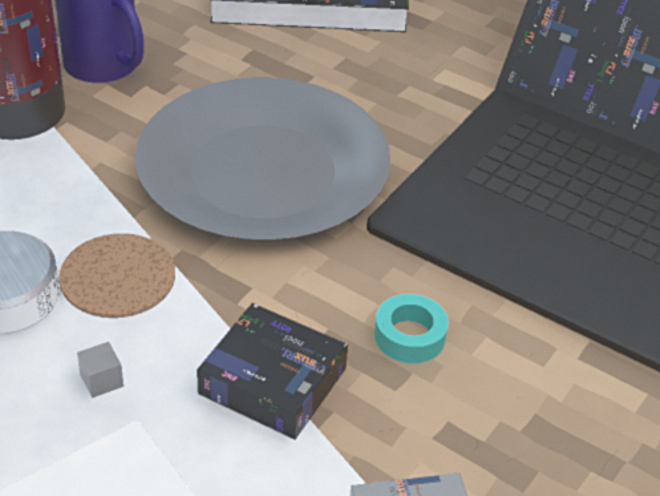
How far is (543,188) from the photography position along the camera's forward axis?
1.030 meters

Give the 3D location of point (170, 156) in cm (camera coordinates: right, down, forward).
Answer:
(-13.8, -8.0, 104.2)

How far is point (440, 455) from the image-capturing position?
83.7 cm

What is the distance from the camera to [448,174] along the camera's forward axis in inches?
40.88

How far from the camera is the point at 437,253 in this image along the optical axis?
967 millimetres

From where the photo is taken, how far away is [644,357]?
0.900 metres

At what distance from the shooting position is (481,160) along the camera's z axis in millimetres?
1053

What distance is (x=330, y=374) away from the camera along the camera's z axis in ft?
2.807

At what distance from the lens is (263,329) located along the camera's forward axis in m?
0.875

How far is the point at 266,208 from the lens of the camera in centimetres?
100.9

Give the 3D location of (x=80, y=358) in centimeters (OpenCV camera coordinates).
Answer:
(-17.8, 7.9, 85.1)
